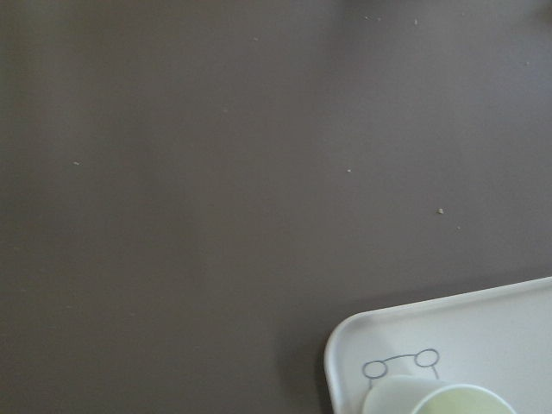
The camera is 32.0 centimeters above the work surface.
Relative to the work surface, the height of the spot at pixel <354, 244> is 0.0 centimeters.
